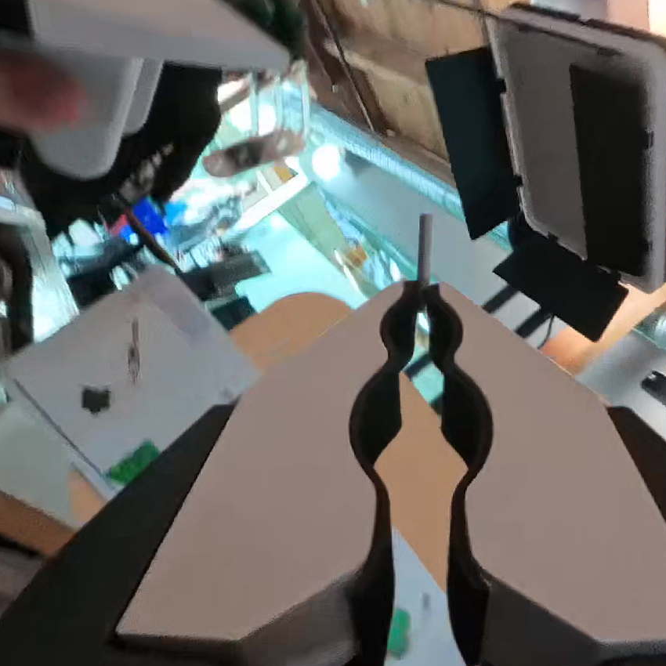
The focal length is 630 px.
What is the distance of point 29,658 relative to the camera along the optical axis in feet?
0.222

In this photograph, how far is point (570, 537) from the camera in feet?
0.233

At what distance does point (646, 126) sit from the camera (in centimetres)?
50.3

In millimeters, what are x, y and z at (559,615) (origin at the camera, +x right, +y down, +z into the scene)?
(24, 30, 63)

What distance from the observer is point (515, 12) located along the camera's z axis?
0.583 m

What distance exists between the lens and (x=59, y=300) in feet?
3.522

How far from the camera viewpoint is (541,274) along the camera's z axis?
0.729 metres

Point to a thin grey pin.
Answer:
(425, 247)

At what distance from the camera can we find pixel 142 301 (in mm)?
458

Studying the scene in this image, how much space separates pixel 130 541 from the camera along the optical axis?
0.079 meters
